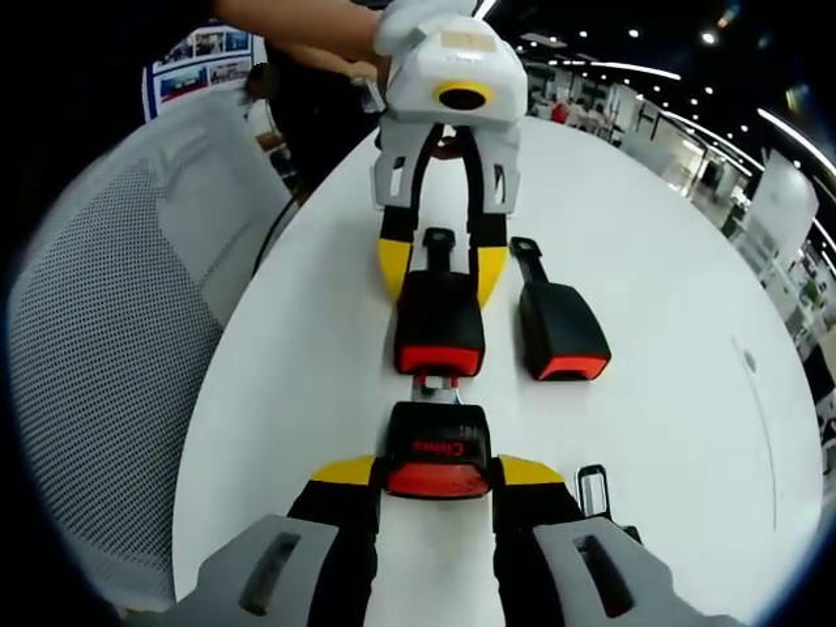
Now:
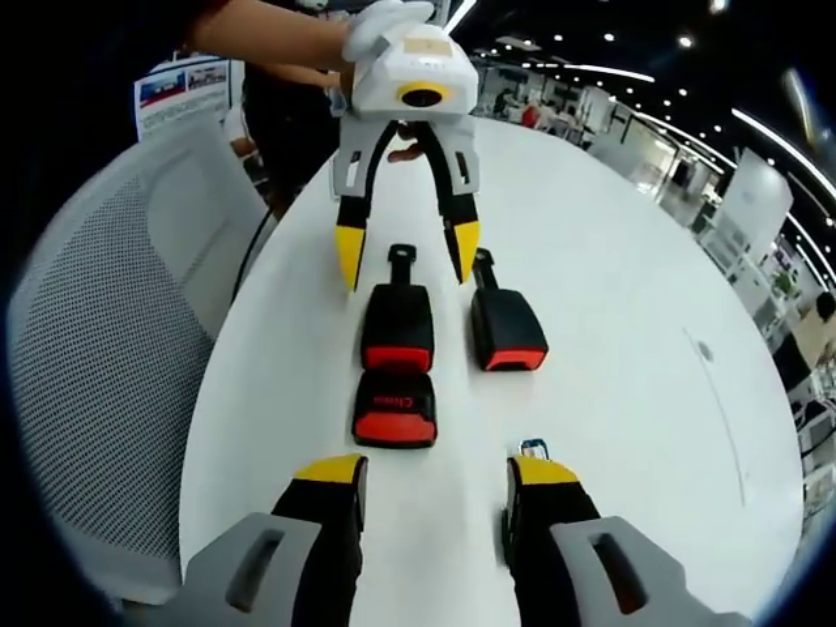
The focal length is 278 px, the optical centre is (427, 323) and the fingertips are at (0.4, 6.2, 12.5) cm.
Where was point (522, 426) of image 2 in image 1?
[580, 448]
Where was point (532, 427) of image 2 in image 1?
[590, 450]
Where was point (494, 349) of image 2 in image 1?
[551, 355]
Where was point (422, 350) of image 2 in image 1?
[470, 352]
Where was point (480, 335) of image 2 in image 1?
[533, 337]
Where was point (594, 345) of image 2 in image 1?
[649, 352]
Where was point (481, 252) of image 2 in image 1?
[526, 243]
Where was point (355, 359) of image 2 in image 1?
[386, 360]
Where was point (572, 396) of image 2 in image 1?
[630, 410]
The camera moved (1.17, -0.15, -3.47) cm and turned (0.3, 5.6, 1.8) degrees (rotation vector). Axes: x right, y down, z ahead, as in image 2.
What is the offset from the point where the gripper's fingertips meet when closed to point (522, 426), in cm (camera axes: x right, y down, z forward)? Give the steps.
In image 1: (580, 448)
Lens distortion: too large to triangulate
Depth ~ 18.6 cm
Right of the camera ~ 7.0 cm
Down from the camera ~ 7.6 cm
From the fingertips = (right, down, depth) - fingertips = (7.0, 7.6, 18.6) - (0.4, 6.2, 12.5) = (6.6, 1.4, 6.1) cm
Between the fingers? no
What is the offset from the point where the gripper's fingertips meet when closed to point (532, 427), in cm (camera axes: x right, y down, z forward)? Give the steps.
In image 1: (590, 450)
Lens distortion: too large to triangulate
Depth ~ 18.6 cm
Right of the camera ~ 7.8 cm
Down from the camera ~ 7.7 cm
From the fingertips = (right, down, depth) - fingertips = (7.8, 7.7, 18.6) - (0.4, 6.2, 12.5) = (7.4, 1.5, 6.1) cm
Between the fingers? no
